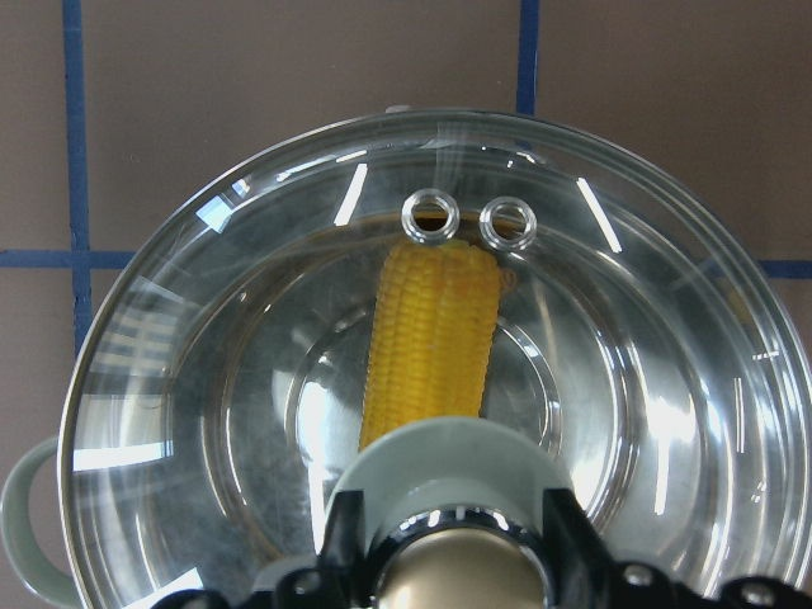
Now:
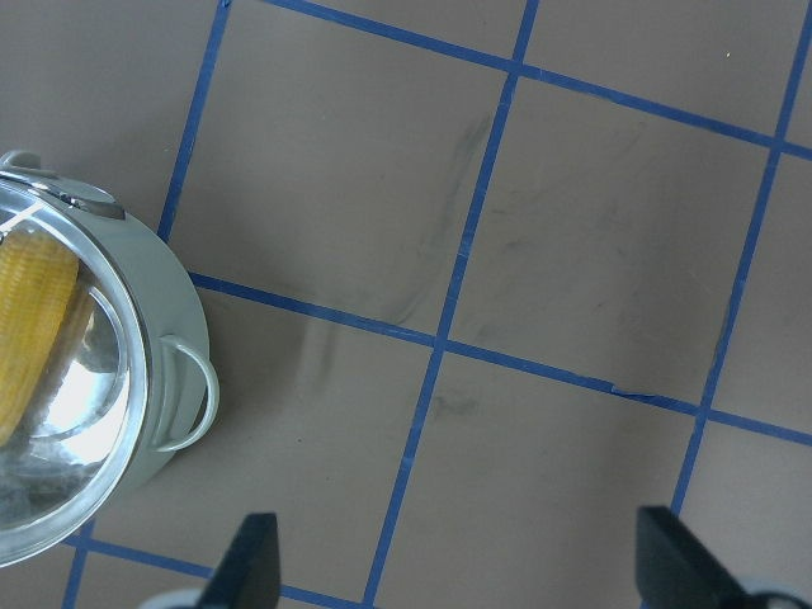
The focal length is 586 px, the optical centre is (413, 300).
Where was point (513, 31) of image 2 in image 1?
out of view
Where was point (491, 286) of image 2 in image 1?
out of view
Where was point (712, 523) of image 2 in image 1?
out of view
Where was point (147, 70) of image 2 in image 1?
out of view
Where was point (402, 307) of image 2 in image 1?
out of view
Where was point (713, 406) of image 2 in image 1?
out of view
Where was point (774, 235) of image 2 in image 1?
out of view
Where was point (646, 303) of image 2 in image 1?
out of view
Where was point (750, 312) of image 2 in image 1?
out of view
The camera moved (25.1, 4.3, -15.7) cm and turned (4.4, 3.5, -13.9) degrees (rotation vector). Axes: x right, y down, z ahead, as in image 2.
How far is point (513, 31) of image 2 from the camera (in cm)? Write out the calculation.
Match in image 1: out of view, so can't triangulate
Depth by eye ≈ 48.4 cm
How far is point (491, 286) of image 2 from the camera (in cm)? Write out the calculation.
Match in image 1: out of view, so can't triangulate
Depth by eye ≈ 49.3 cm
